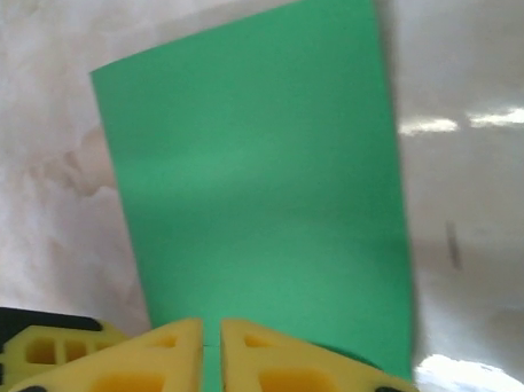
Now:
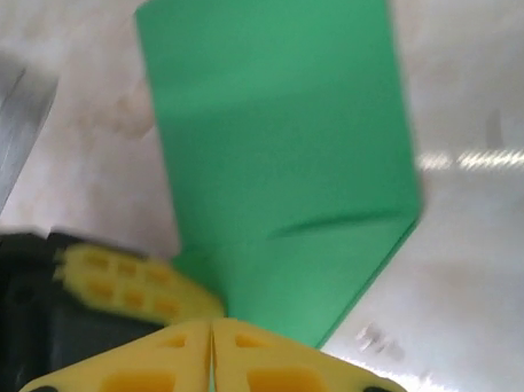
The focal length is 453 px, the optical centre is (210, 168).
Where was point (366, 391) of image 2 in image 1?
on the gripper
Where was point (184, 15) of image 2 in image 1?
[122, 67]
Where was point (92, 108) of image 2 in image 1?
[42, 157]
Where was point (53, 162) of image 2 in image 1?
[12, 209]
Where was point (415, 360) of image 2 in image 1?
out of view
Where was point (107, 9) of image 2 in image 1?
[47, 52]
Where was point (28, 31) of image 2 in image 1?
out of view
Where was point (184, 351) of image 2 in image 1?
on the gripper
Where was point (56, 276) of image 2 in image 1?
out of view
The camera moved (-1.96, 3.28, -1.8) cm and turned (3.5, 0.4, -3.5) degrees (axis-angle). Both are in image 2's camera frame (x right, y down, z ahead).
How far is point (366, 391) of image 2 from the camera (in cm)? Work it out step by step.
Match in image 1: it moves with the camera, so can't triangulate
Depth by eye ≈ 6.2 cm
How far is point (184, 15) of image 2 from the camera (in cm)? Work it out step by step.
Match in image 1: (122, 67)
Lens distortion: small
Corrected for the turn = (122, 67) rotated by (-3.5, -0.4, 3.5) degrees = (125, 90)
Disparity in y = 90 − 15 = 75 px
Pixels from centre = 90 − 168 = -78 px
Depth = (focal length × move down − pixels from centre × move ahead) ÷ disparity = (453 × 3.28 − (-78) × (-1.8)) ÷ 75 = (1485.84 − 140.4) ÷ 75 = 1345.44 ÷ 75 = 17.9 cm
